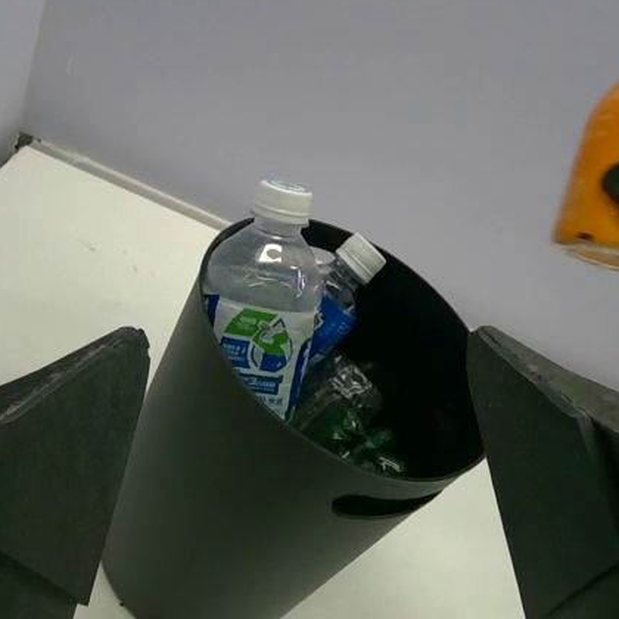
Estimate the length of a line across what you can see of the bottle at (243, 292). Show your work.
Real span: about 6.1 cm
Opposite edges: (203, 284), (317, 307)
Span in pixels = sqrt((317 - 203)^2 + (307 - 284)^2) = 116 px
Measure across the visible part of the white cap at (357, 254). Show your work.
Real span: about 3.1 cm
Opposite edges: (344, 241), (377, 274)
Span in pixels = sqrt((377 - 344)^2 + (274 - 241)^2) = 47 px
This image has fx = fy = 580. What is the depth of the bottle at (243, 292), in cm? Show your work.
Distance from the camera = focal length * real span / span in pixels = 580 * 6.1 / 116 = 30.5 cm
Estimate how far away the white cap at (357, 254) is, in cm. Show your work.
Distance from the camera = focal length * real span / span in pixels = 580 * 3.1 / 47 = 38.3 cm
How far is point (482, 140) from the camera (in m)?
0.730
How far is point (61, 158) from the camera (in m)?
0.742
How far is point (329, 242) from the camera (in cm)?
40.6
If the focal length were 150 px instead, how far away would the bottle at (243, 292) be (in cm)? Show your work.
Distance from the camera = focal length * real span / span in pixels = 150 * 6.1 / 116 = 7.9 cm
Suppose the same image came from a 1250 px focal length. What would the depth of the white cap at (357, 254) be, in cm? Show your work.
Distance from the camera = focal length * real span / span in pixels = 1250 * 3.1 / 47 = 82.4 cm
